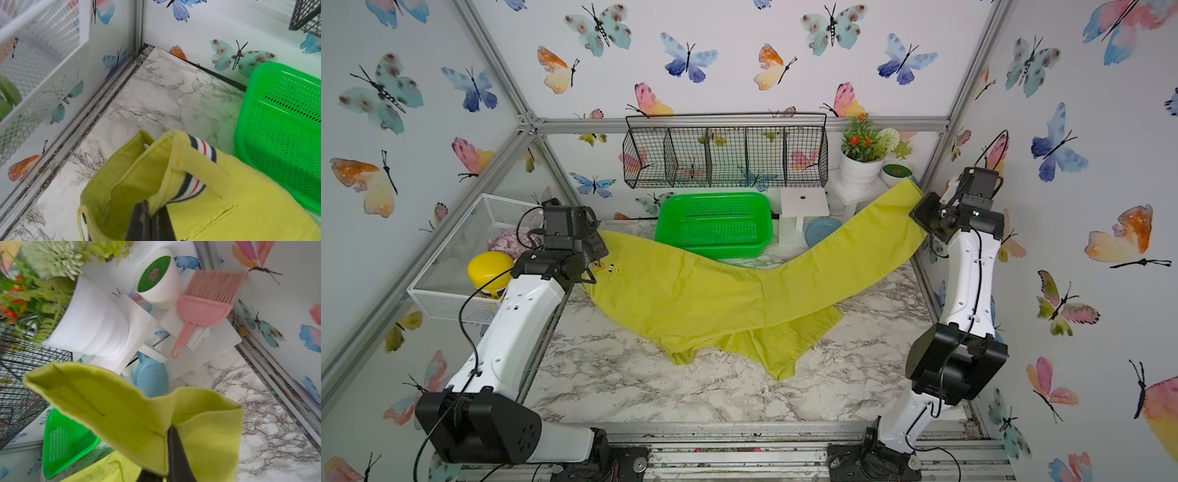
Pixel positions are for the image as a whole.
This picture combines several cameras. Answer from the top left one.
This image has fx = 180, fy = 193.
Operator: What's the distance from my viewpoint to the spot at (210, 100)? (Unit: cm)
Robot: 48.5 centimeters
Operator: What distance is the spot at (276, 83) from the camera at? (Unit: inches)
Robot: 18.0 inches
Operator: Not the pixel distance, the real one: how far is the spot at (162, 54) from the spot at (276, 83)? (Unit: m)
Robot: 0.292 meters
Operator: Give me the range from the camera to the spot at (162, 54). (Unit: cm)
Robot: 52.1 centimeters
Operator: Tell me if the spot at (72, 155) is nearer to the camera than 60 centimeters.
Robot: Yes
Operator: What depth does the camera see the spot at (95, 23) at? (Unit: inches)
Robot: 14.1 inches
